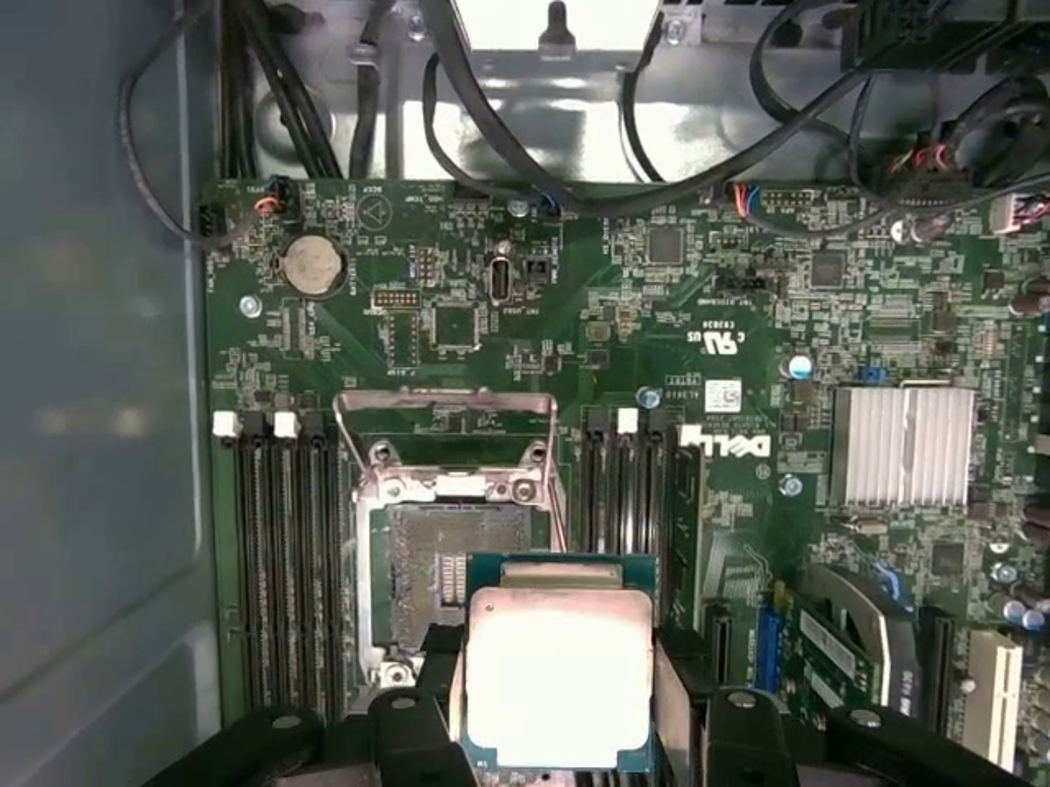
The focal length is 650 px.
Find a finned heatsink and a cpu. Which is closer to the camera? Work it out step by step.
Finned heatsink: at (903, 445), depth ≈ 23.1 cm
Cpu: at (558, 673), depth ≈ 14.5 cm
Compare the depths: 14.5 < 23.1
Closer to the camera: cpu
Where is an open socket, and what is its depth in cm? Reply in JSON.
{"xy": [440, 566], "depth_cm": 23.7}
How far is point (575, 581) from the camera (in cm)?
15.0
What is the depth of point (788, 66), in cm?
24.0
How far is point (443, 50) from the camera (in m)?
0.16
